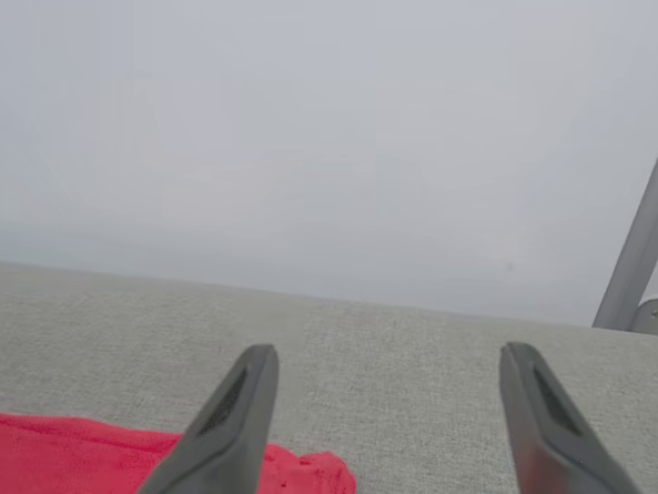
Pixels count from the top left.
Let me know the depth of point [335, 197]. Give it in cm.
approx. 52.6 centimeters
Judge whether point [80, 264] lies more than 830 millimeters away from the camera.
no
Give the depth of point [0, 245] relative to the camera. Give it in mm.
approx. 590 millimeters
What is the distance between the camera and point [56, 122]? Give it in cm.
approx. 51.9 centimeters
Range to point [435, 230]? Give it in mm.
approx. 529 millimeters
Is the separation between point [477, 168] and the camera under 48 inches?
yes
